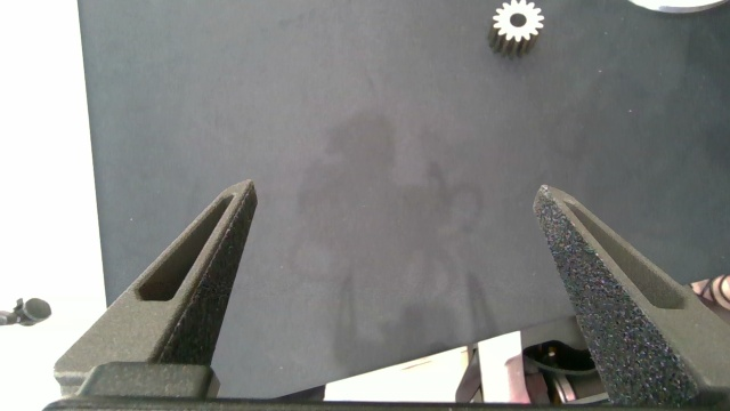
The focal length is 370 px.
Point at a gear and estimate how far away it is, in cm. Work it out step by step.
Pixel: (518, 18)
Edge pixels: (494, 21), (537, 34)
Apparent size = sqrt((537 - 494)**2 + (34 - 21)**2) = 45 px
True size ~ 3.9 cm
Distance = focal length * true size / apparent size = 370 * 3.9 / 45 = 32.1 cm
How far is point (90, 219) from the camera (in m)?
0.358
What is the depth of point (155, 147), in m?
0.367
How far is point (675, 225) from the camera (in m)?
0.298
